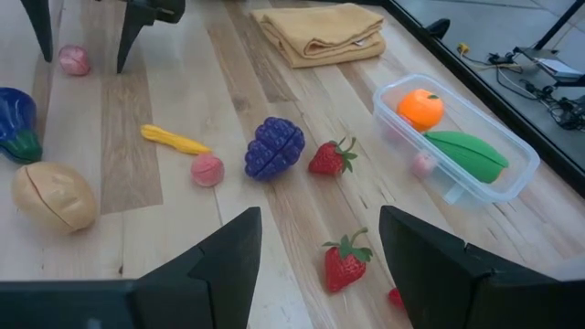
Judging sizes from this photo as if everything were the same distance away, would you underestimate or overestimate the size of the orange fruit at pixel [421, 106] relative to the strawberry at pixel [345, 259]?
a. overestimate b. underestimate
b
To keep the orange fruit at pixel [421, 106] in view, which half of the photo should you cover, the left or right?
a. left b. right
a
If a sensor reports each object's distance from the lens in meters, which reading would be higher, the orange fruit at pixel [421, 106] or the strawberry at pixel [345, 259]?
a. the strawberry b. the orange fruit
b
